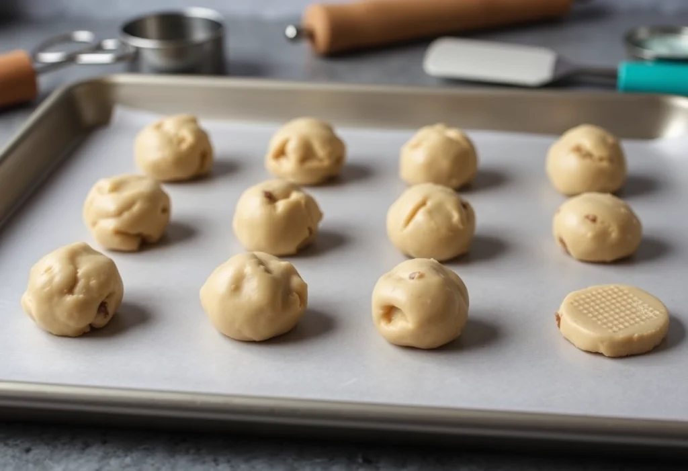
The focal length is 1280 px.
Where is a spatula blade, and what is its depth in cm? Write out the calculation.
Location: (490, 62)
Edge pixels: (426, 56), (553, 68)
Span in pixels = √((553 − 426)² + (68 − 56)²) = 128 px
Actual span ≈ 9.2 cm
Distance = focal length × actual span ÷ span in pixels = 1280 × 9.2 ÷ 128 = 92.0 cm
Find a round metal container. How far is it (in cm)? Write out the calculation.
Location: (176, 41)
Edge pixels: (122, 41), (223, 41)
Span in pixels = 223 − 122 = 101 px
Actual span ≈ 7.3 cm
Distance = focal length × actual span ÷ span in pixels = 1280 × 7.3 ÷ 101 = 92.5 cm
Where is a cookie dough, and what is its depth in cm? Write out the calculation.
Location: (612, 320)
Edge pixels: (555, 316), (667, 323)
Span in pixels = √((667 − 555)² + (323 − 316)²) = 112 px
Actual span ≈ 5.6 cm
Distance = focal length × actual span ÷ span in pixels = 1280 × 5.6 ÷ 112 = 64.0 cm
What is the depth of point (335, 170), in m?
0.80
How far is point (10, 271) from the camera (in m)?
0.70
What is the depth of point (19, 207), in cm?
76.4
